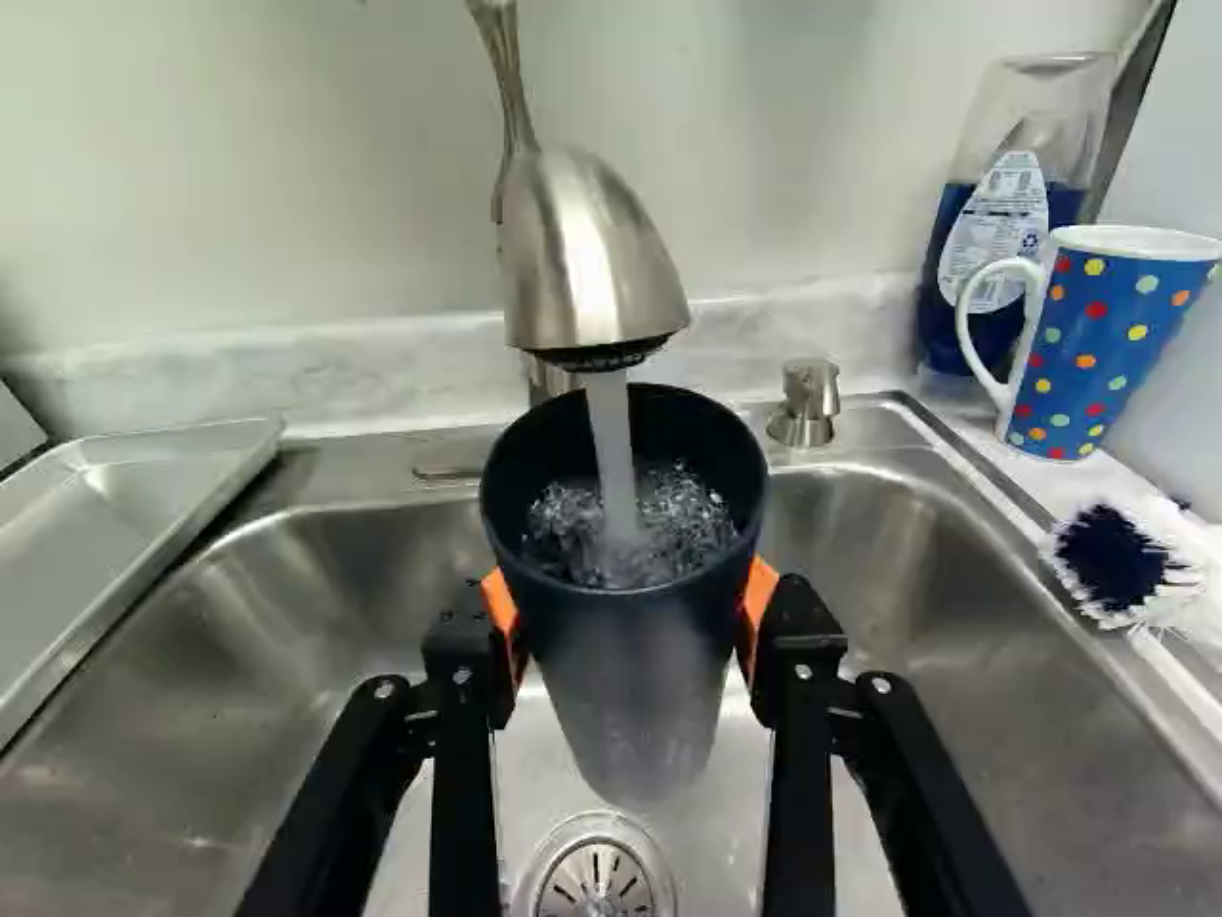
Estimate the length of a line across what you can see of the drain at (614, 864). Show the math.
Physical size ≈ 9.7 cm
Endpoints: (533, 864), (663, 864)
Size in pixels = 663 - 533 = 130 px
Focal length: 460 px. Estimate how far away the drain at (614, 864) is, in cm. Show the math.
Depth = focal length * physical size / size in pixels = 460 * 9.7 / 130 = 34.3 cm
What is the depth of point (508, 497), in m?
0.121
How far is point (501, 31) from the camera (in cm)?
21.7
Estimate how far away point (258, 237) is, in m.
0.376
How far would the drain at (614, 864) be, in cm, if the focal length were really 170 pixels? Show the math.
Depth = focal length * physical size / size in pixels = 170 * 9.7 / 130 = 12.7 cm
